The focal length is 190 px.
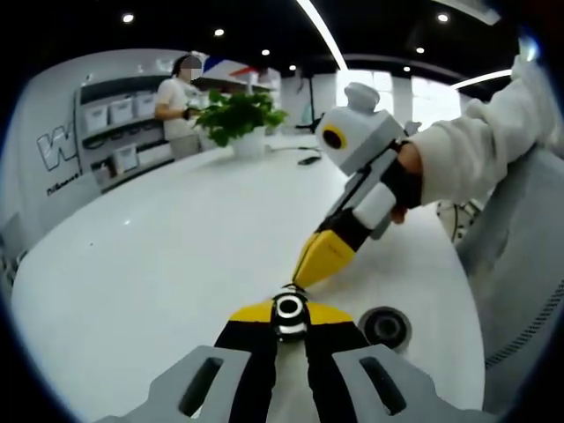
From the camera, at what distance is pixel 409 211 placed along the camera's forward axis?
27.2 centimetres

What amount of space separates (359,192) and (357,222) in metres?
0.027

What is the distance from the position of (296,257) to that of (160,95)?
150.6 cm

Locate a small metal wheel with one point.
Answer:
(290, 310)

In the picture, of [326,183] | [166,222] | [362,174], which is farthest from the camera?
[326,183]

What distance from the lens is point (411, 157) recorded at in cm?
13.7

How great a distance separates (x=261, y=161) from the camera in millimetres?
654

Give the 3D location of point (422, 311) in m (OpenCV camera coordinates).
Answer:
(0.119, 0.083, 0.117)

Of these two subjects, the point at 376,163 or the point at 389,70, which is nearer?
the point at 376,163

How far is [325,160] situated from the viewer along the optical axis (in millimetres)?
612

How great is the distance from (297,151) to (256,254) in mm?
697

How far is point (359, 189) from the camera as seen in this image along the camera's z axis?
0.466 feet

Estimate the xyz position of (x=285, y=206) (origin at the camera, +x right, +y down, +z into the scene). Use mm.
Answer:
(-3, -17, 311)

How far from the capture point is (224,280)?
0.172 m

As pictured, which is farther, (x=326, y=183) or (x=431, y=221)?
(x=326, y=183)

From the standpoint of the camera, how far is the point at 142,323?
0.114m

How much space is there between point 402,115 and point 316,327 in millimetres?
5527

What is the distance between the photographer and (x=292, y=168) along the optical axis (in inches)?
21.00
